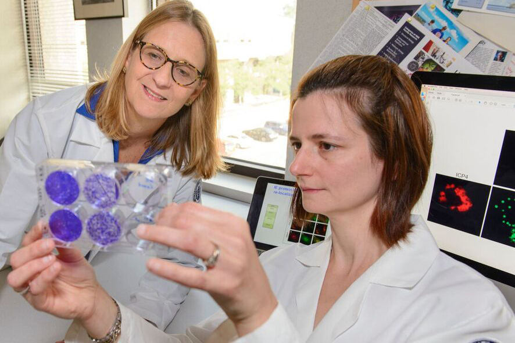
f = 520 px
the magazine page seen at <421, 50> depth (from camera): 93.6 centimeters
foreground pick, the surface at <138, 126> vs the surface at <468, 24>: The surface at <468, 24>
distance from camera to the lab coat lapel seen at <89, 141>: 98.1 centimeters
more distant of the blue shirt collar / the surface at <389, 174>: The blue shirt collar
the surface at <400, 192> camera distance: 77.6 centimeters
